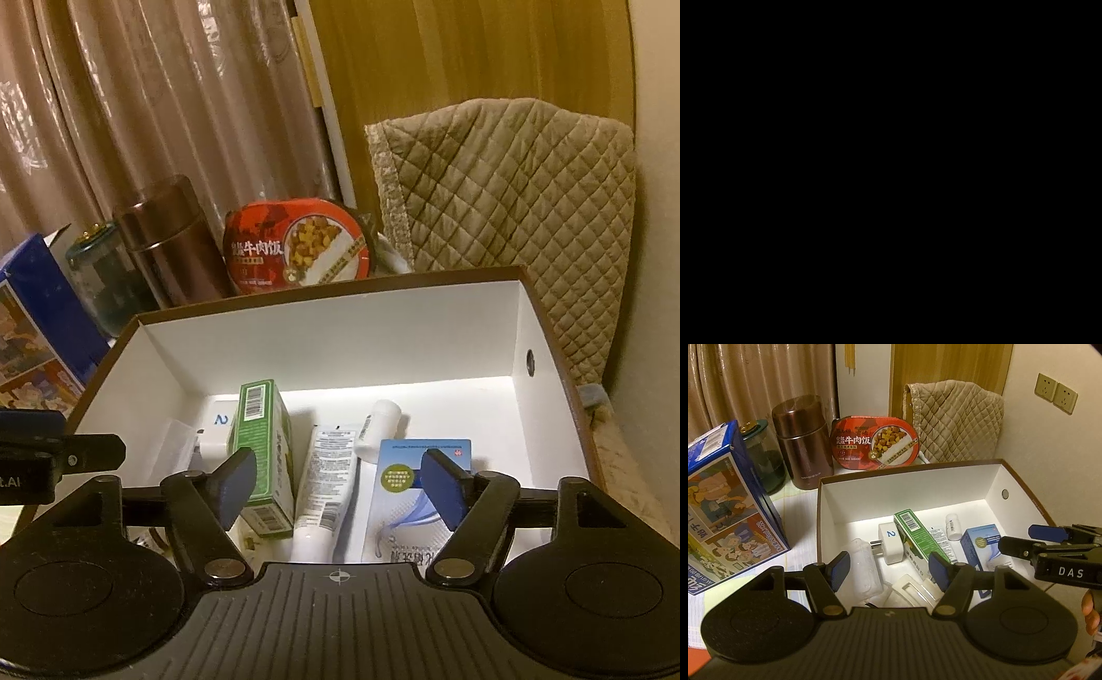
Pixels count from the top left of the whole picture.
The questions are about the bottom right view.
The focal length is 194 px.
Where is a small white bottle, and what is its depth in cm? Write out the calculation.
Position in the image: (953, 525)
Endpoints: (951, 513), (955, 541)
Apparent size = √((955 - 951)² + (541 - 513)²) = 28 px
Real size ≈ 5.2 cm
Depth = focal length · real size / apparent size = 194 · 5.2 / 28 = 36.0 cm
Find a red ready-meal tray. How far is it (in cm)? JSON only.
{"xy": [874, 442], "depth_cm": 41.8}
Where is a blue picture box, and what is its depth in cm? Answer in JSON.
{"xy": [727, 512], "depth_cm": 18.6}
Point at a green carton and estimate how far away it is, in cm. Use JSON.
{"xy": [916, 535], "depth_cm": 27.6}
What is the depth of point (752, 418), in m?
0.933
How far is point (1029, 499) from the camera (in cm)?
27.3
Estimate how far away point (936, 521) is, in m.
0.366
